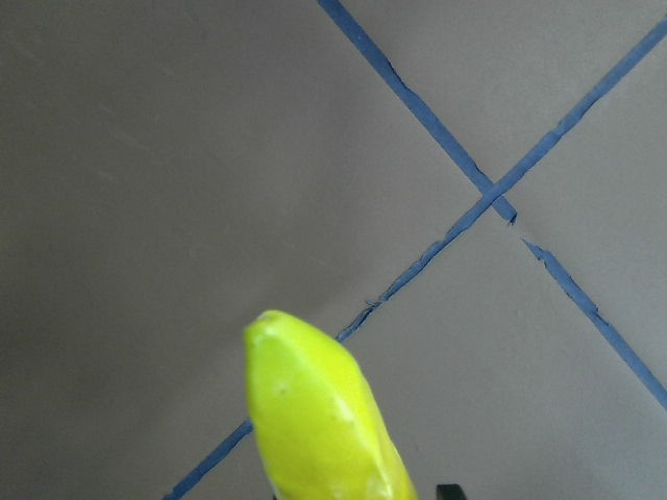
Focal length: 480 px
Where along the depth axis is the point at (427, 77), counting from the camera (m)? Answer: ~0.305 m.
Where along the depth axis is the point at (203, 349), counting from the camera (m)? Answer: ~0.328 m.
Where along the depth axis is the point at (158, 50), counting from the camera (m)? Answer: ~0.282 m.
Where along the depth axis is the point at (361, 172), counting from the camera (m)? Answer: ~0.314 m.
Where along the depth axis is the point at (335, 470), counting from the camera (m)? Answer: ~0.163 m.
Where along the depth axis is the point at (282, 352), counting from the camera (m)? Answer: ~0.168 m.
